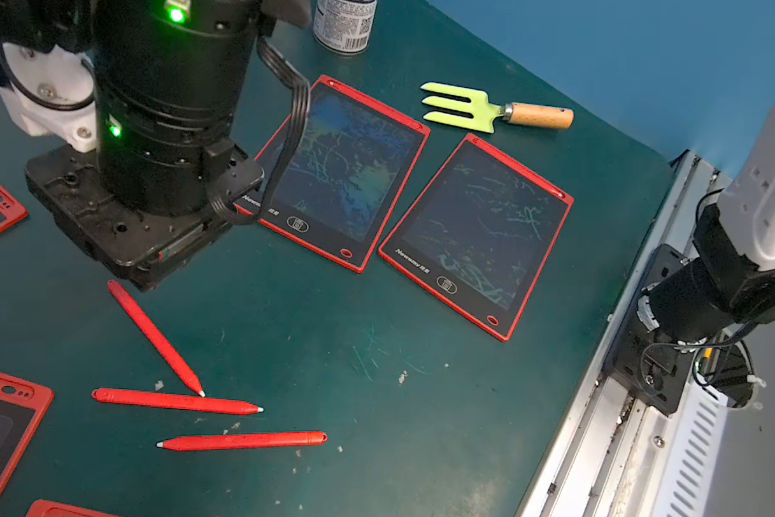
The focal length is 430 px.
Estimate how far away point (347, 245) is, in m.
0.396
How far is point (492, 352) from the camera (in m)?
0.378
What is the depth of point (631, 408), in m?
0.386
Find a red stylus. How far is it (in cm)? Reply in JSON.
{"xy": [130, 305], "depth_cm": 32.6}
